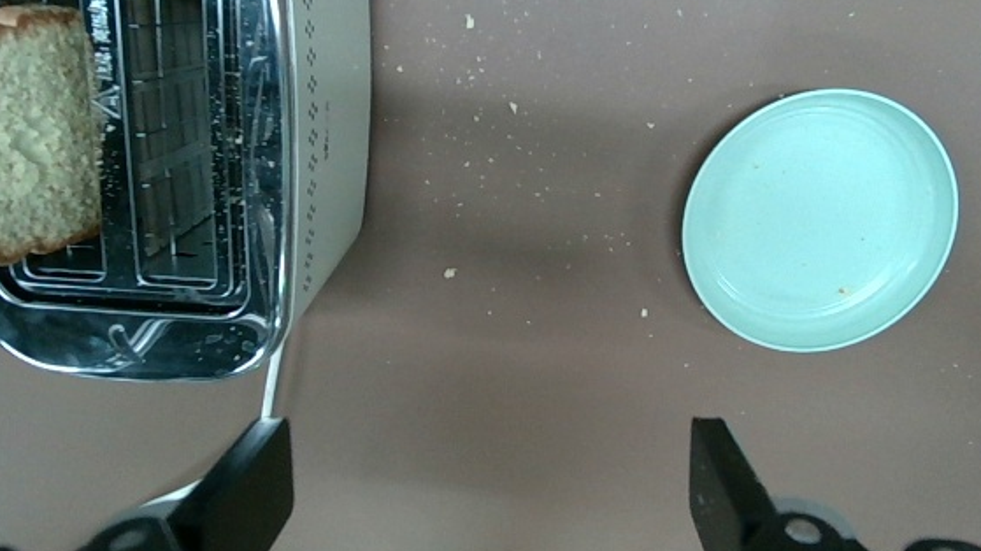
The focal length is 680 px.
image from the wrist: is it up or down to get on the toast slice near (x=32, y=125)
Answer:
Shift up.
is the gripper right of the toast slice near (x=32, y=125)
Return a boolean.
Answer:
true
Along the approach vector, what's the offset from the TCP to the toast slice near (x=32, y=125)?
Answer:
The toast slice near (x=32, y=125) is 12.8 cm ahead.
